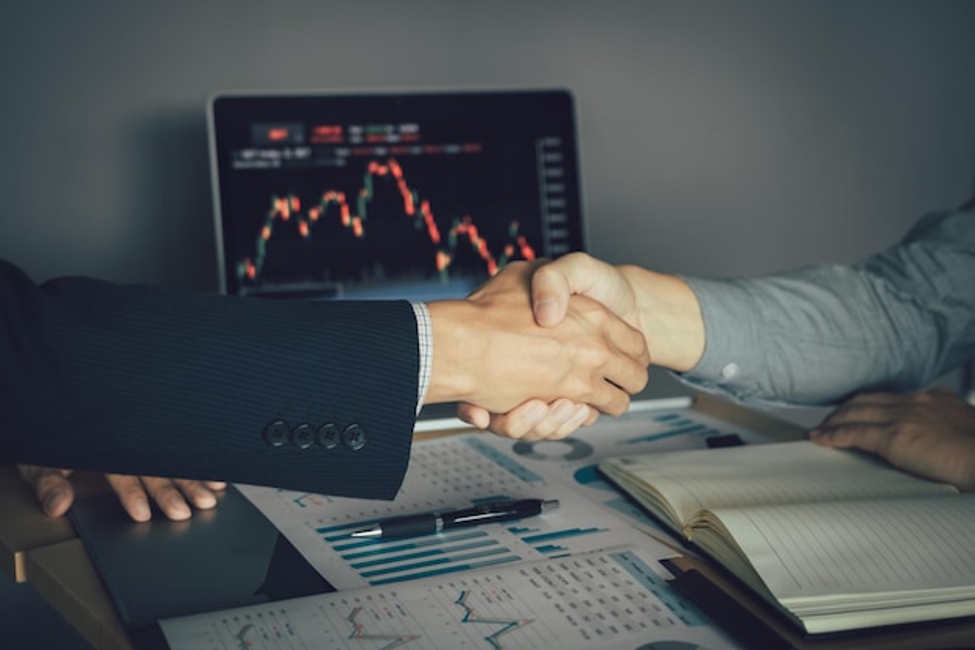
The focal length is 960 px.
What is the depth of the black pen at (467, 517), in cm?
82.6
